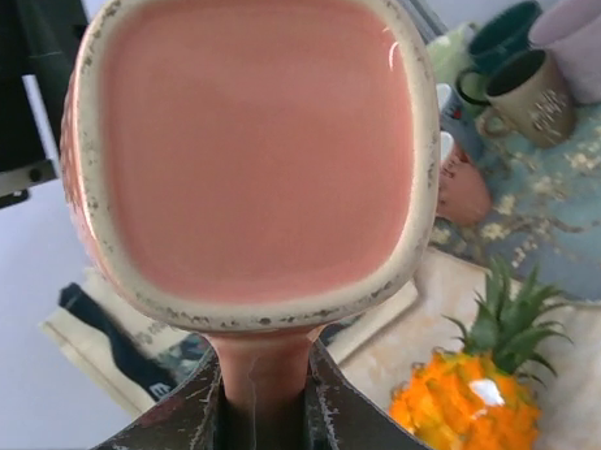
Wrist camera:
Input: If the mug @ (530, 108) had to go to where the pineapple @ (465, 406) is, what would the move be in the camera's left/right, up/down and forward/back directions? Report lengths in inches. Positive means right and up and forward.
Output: [-4.7, -9.5, -7.1]
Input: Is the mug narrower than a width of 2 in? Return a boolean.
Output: False
